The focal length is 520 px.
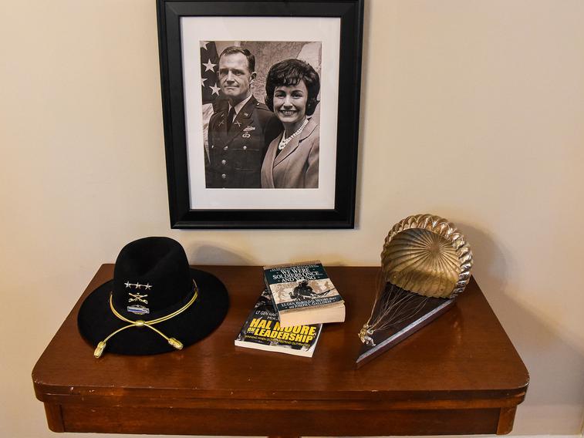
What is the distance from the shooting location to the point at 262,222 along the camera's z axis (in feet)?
4.04

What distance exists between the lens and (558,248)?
1.31 metres

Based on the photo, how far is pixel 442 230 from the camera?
42.4 inches

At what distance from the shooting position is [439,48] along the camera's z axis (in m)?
1.13

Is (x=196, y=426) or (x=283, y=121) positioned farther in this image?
(x=283, y=121)

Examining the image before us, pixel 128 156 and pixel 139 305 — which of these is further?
pixel 128 156

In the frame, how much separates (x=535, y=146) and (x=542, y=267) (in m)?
0.32

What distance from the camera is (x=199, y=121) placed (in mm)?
1146

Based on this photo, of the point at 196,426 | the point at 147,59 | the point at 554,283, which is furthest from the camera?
the point at 554,283

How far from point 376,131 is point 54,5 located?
0.73m

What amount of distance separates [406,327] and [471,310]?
179 mm

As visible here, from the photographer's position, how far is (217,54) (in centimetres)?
110

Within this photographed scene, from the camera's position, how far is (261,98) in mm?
1137

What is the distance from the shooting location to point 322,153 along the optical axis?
1.18 meters

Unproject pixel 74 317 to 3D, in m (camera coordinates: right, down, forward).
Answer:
(-0.44, 0.20, 1.05)

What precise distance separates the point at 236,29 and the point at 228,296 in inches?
22.2

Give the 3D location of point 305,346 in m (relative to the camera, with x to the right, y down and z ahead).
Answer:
(0.02, 0.23, 0.96)

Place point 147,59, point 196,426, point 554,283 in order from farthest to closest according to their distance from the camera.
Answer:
1. point 554,283
2. point 147,59
3. point 196,426

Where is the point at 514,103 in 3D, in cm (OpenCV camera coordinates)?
(49, -25, 117)

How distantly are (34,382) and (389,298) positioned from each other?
0.70m

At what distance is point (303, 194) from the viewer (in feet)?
3.98

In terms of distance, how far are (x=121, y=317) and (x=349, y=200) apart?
0.56 metres
